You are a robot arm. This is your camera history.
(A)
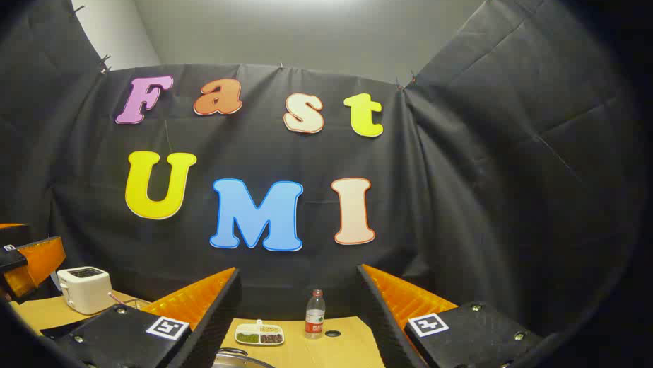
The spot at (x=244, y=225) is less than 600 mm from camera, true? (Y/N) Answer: N
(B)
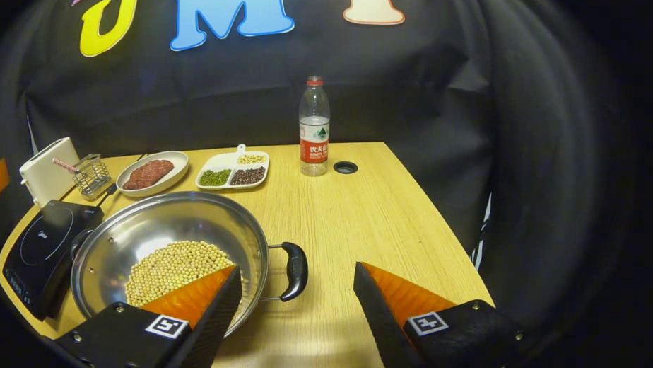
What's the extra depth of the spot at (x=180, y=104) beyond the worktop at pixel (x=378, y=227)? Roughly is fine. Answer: 174 mm
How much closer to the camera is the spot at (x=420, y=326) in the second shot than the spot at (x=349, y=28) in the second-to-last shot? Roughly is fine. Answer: 1813 mm
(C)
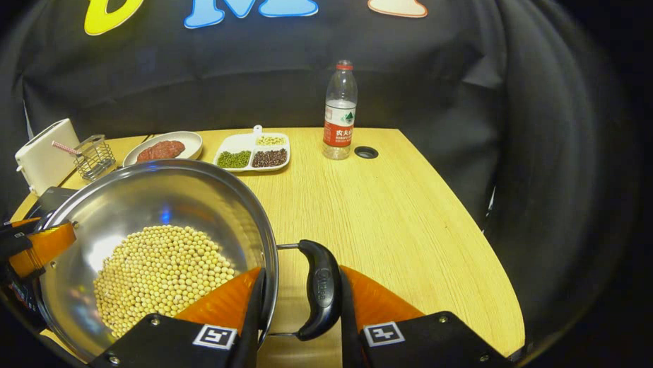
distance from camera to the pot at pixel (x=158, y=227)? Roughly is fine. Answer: 213 mm
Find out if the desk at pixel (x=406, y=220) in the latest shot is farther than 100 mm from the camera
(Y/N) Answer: Y
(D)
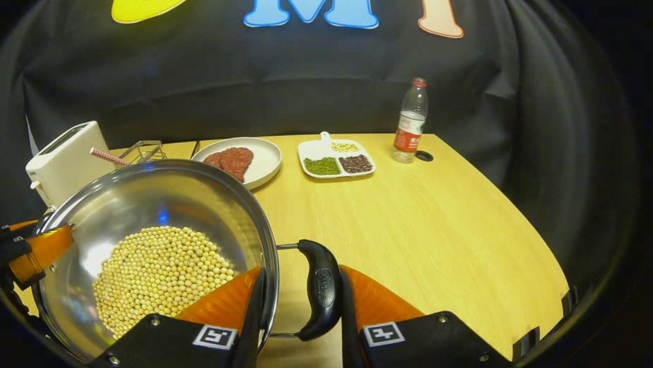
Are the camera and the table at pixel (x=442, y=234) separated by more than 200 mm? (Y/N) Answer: Y
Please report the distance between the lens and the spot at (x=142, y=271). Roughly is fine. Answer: 164 mm
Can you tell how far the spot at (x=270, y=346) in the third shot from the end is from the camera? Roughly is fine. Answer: 180 mm
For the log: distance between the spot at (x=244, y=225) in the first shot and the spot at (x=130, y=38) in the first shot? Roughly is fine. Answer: 2566 mm
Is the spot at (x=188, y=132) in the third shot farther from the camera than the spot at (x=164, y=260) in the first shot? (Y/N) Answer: N
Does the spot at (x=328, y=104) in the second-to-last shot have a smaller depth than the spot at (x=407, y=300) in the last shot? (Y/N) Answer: N
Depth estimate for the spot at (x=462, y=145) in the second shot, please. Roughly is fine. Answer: 603 mm
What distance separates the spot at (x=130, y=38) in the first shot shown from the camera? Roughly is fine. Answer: 1183 mm
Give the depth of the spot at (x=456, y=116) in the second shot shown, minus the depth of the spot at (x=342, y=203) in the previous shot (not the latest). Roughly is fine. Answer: 193 mm
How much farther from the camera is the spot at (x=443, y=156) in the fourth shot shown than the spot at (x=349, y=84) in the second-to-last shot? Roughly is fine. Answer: 196 mm
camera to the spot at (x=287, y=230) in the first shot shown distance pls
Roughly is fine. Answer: 850 mm
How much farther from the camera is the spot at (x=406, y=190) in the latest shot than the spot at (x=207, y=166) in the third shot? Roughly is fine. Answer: 255 mm
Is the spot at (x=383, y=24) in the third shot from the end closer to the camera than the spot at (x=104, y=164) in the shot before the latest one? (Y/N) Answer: N
